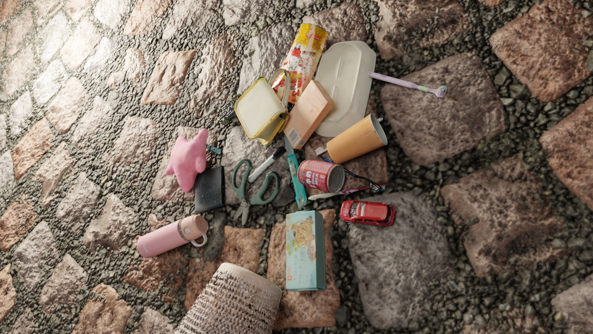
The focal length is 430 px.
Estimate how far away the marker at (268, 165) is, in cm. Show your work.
Edge pixels: (248, 181), (284, 147)
True size across the view ≈ 12.8 cm
Apparent size = √((284 - 248)² + (181 - 147)²) = 50 px
Distance from the camera = focal length · true size / apparent size = 430 · 12.8 / 50 = 110.1 cm
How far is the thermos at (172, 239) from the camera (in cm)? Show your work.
Edge pixels: (137, 244), (208, 228)
True size across the view ≈ 19.6 cm
Apparent size = √((208 - 137)² + (244 - 228)²) = 73 px
Distance from the camera = focal length · true size / apparent size = 430 · 19.6 / 73 = 115.5 cm
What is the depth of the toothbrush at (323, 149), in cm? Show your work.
Edge pixels: (315, 149), (386, 137)
True size across the view ≈ 17.1 cm
Apparent size = √((386 - 315)² + (149 - 137)²) = 72 px
Distance from the camera = focal length · true size / apparent size = 430 · 17.1 / 72 = 102.1 cm
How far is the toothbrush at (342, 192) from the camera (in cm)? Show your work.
Edge pixels: (307, 198), (385, 187)
True size across the view ≈ 17.8 cm
Apparent size = √((385 - 307)² + (198 - 187)²) = 79 px
Distance from the camera = focal length · true size / apparent size = 430 · 17.8 / 79 = 96.9 cm
